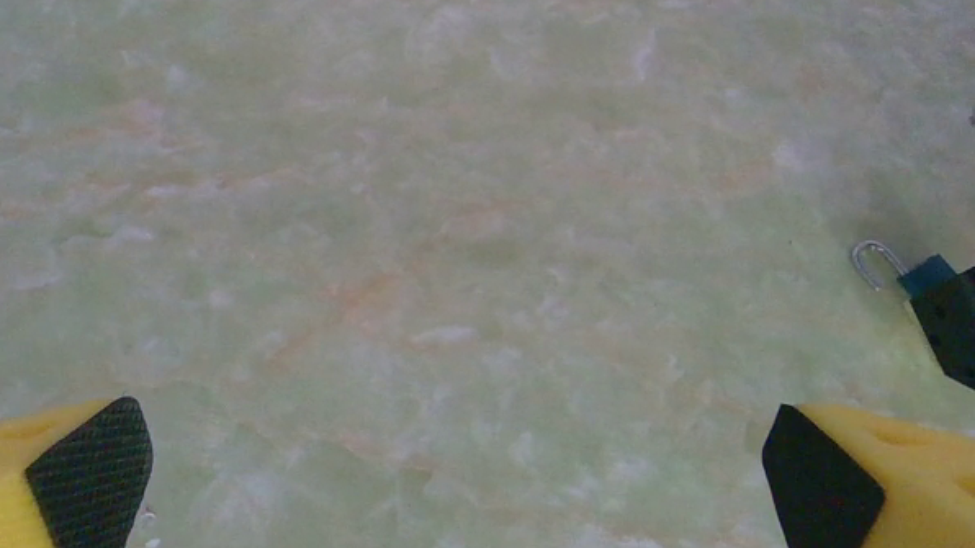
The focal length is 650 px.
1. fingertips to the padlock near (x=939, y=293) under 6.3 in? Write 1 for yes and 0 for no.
0
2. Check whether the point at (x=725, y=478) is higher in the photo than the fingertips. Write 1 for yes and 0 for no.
0
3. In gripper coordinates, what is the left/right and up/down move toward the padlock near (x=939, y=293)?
right by 9.1 in / down by 4.7 in
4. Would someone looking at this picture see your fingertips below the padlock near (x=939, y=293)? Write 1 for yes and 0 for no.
1
